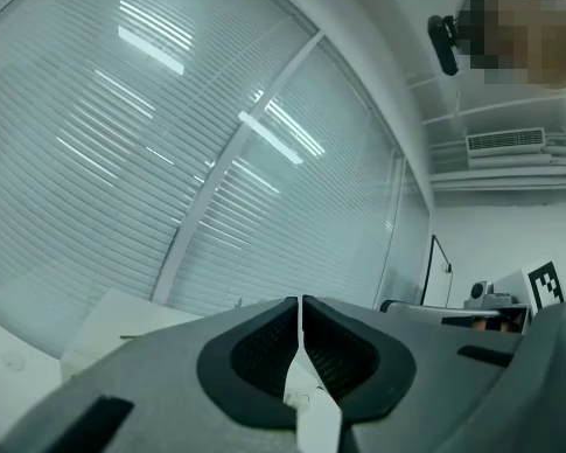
What's the z-distance of point 126,214 from the camera?
33.3 cm
How far does point 226,287 lie from the point of view of this shot?
49.3 cm
Depth to point 353,239, please.
82.8 cm
Distance of point 216,139 from camera < 60 cm?
yes
Pick the farther one: point 286,91 or point 412,117.
point 412,117
Can you measure point 216,139 to point 353,239?
72.5 cm
